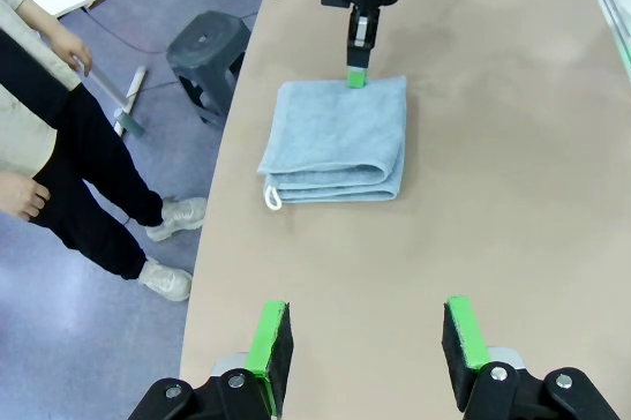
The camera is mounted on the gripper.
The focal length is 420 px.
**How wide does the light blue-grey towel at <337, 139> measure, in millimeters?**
177 millimeters

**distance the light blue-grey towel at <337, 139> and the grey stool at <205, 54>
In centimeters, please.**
103.3 centimeters

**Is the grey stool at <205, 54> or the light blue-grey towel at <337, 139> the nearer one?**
the light blue-grey towel

